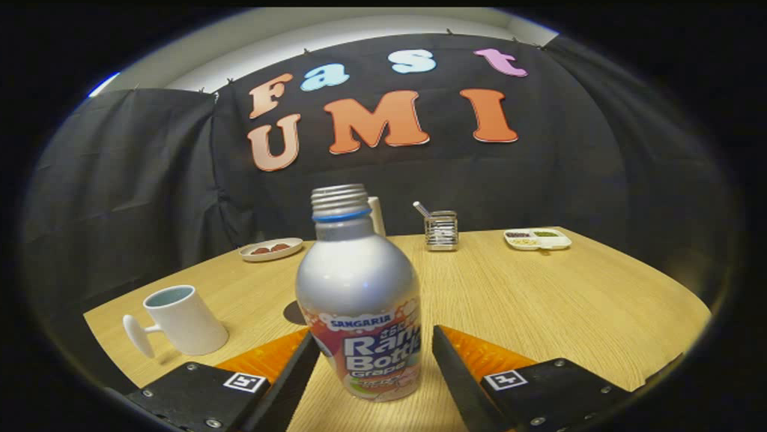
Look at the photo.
If the white mug were nudged slightly to the left in the image, would the gap between it and the silver metal bottle at <359, 301> in the photo shrink?
[a] yes
[b] no
-> b
If the photo were cut vertically halfway between the white mug and the silver metal bottle at <359, 301>, would the silver metal bottle at <359, 301> be on the right or left piece?
[a] right
[b] left
-> a
Someone says the white mug is farther from the camera than the silver metal bottle at <359, 301>. Are they right?
[a] yes
[b] no
-> a
Suppose a lens blur is added that grows stronger with distance from the camera. Which of the silver metal bottle at <359, 301> or the white mug would be less blurred?
[a] the silver metal bottle
[b] the white mug
-> a
